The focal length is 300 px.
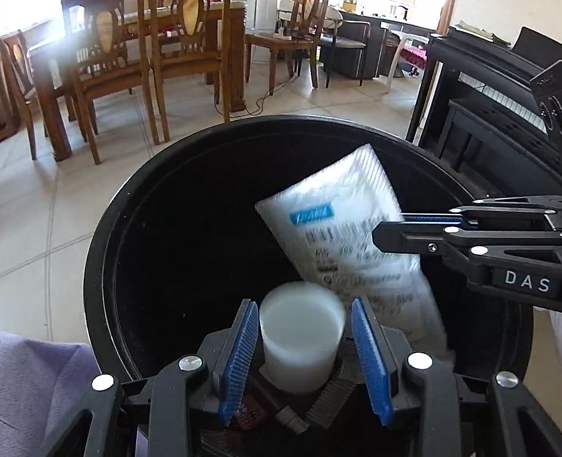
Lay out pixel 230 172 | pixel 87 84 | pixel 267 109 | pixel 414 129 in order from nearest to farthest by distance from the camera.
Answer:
1. pixel 230 172
2. pixel 87 84
3. pixel 414 129
4. pixel 267 109

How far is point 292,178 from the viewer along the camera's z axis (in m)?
0.285

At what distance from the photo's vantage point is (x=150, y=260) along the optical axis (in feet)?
0.607

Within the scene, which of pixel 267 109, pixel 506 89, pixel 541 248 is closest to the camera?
pixel 541 248

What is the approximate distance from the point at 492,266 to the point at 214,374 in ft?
0.355

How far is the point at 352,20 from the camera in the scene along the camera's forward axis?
242.1 centimetres

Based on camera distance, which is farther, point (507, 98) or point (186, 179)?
point (507, 98)

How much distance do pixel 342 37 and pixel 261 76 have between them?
88.8 cm

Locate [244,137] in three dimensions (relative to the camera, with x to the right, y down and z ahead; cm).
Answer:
(-3.3, -8.0, 25.3)

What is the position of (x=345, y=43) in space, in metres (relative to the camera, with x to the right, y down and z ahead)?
(0.578, -1.744, 2.392)

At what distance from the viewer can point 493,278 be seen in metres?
0.098

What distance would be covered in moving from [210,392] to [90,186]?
1690 mm

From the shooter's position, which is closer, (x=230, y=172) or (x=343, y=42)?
(x=230, y=172)

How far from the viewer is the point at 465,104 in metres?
1.201

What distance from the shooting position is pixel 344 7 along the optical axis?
2.489 meters

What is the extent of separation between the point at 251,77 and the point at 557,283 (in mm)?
2947

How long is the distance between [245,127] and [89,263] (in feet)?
0.568

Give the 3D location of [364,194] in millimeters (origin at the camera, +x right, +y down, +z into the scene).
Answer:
(46, -19, 162)

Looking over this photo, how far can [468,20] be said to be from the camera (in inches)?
64.50

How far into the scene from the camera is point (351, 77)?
2.908 metres

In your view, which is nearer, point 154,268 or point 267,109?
point 154,268

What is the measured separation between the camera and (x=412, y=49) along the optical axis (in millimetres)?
2294

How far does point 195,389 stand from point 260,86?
2723 millimetres
